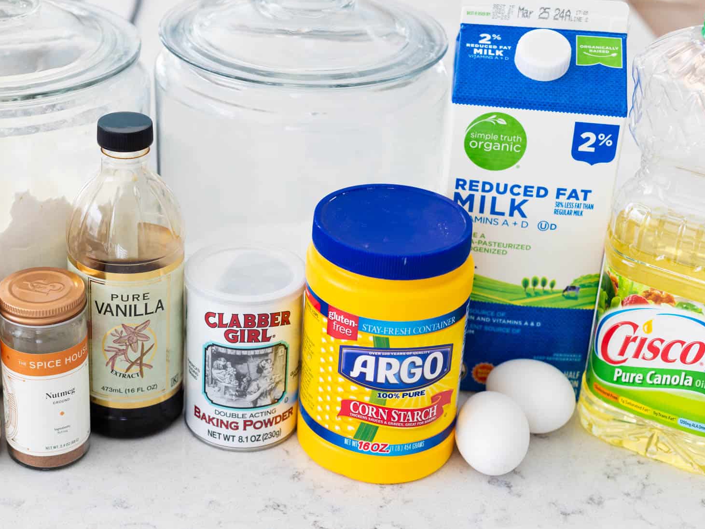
**Question:** What's the camera's distance to the argo corn starch container at (382, 331)? Tell me briefly.
**Answer:** 79.4 cm or so.

**Question:** Can you tell how far the blue plastic lid at (392, 231) is from the camera? Tell me briefly.
**Answer:** Somewhere near 80.4 cm.

**Question:** Judging from the image, how far is the clabber girl baking powder can at (242, 346) from the nutmeg spice jar at (45, 367)? Tell me briefly.
**Answer:** Roughly 11.1 cm.

**Question:** What's the range from the camera to the vanilla extract bottle at (129, 284)? Answer in a sentence.
**Answer:** That's 82.5 cm.

